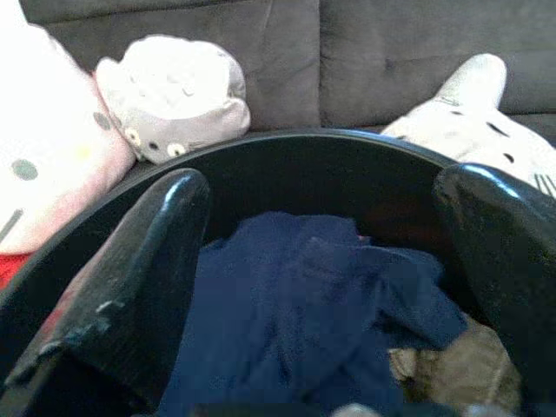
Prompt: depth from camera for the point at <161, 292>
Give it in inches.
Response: That's 2.7 inches.

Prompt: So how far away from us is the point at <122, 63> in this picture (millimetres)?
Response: Somewhere near 707 millimetres.

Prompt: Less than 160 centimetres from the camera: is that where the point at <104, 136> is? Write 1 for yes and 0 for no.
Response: 1

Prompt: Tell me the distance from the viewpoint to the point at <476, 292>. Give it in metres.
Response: About 0.088 metres from the camera.

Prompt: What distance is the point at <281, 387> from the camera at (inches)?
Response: Looks like 6.7 inches.

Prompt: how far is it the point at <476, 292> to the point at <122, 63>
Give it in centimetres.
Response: I get 78.2 centimetres.

